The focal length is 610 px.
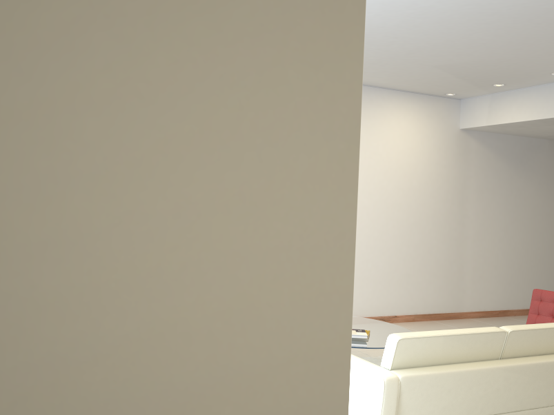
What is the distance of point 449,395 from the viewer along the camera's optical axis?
3.27m

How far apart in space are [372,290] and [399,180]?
156 centimetres

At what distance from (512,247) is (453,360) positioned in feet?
21.8

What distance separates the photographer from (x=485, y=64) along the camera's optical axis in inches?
265

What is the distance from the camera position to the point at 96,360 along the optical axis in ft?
2.92

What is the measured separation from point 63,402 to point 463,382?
2.82 meters

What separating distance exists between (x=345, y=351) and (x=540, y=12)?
4.68m

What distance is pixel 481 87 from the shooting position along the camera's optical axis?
799 cm

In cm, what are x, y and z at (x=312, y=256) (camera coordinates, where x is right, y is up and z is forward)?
(6, -8, 105)

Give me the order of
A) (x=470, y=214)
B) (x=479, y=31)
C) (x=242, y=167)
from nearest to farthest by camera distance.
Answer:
(x=242, y=167)
(x=479, y=31)
(x=470, y=214)

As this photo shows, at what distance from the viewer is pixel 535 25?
17.3 feet

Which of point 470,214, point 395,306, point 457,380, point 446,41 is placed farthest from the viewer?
point 470,214

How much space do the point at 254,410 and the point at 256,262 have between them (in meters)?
0.24

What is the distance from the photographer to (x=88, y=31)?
34.3 inches

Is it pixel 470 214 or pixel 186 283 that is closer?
pixel 186 283

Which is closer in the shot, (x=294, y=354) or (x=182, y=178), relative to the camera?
(x=182, y=178)

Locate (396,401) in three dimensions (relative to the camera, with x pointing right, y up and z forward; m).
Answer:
(0.59, -0.97, 3.09)

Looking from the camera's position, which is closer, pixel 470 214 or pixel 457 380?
pixel 457 380

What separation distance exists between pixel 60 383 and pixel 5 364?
8cm

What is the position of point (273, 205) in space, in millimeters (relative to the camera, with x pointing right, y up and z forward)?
(-6, 3, 1017)

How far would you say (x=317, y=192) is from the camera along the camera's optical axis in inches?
41.6

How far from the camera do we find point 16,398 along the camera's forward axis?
842mm

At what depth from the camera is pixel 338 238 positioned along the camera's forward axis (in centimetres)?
108
